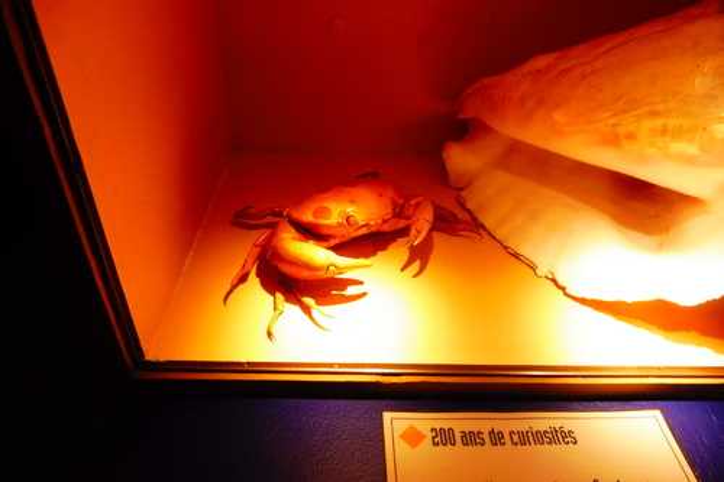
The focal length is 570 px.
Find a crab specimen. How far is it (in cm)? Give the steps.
Location: (336, 227)
Edge pixels: (232, 280), (472, 222)
Apparent span = √((472 − 232)² + (280 − 222)²) = 247 px
Actual span ≈ 16.0 cm
Distance from the camera = focal length × actual span / apparent span = 570 × 16.0 / 247 = 36.9 cm
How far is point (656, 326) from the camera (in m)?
0.350
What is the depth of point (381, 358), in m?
0.323
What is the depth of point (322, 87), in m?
0.491
